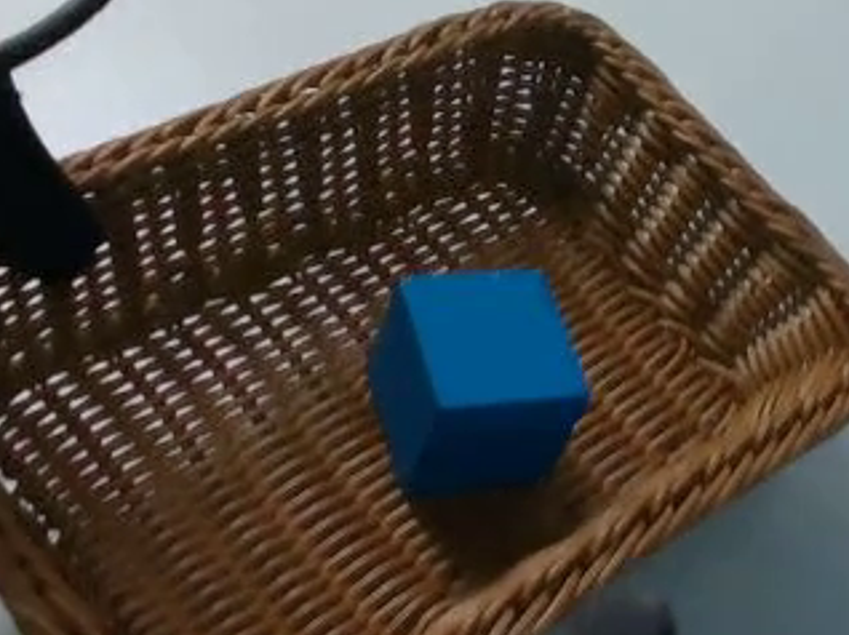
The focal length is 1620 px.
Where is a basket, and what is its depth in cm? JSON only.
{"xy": [145, 441], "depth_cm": 54.1}
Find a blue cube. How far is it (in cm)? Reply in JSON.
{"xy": [476, 380], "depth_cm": 50.7}
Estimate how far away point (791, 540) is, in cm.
55.9
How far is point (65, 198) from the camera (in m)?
0.46
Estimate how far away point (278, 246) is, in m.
0.59
